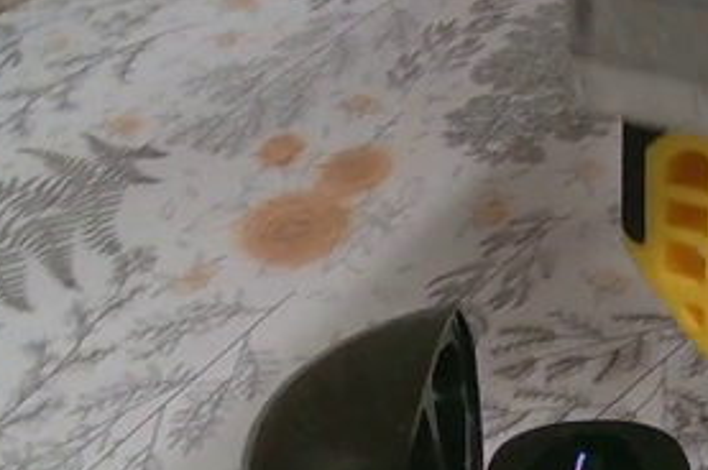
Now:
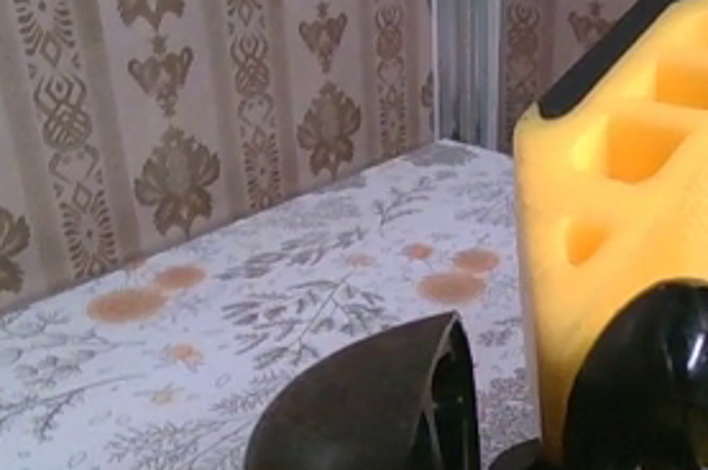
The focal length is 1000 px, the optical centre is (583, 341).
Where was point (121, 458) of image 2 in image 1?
[195, 94]
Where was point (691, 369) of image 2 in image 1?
moved
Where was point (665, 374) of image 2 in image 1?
moved
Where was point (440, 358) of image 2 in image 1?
on the gripper
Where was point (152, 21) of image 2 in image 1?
out of view
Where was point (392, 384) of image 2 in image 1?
on the gripper
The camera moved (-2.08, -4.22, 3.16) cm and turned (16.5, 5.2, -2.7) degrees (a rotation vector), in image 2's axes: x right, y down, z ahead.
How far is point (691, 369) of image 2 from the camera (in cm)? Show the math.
Same point in image 1: it moved, so can't triangulate
Depth ≈ 7.2 cm
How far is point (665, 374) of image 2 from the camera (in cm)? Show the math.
Same point in image 1: it moved, so can't triangulate
Depth ≈ 7.1 cm
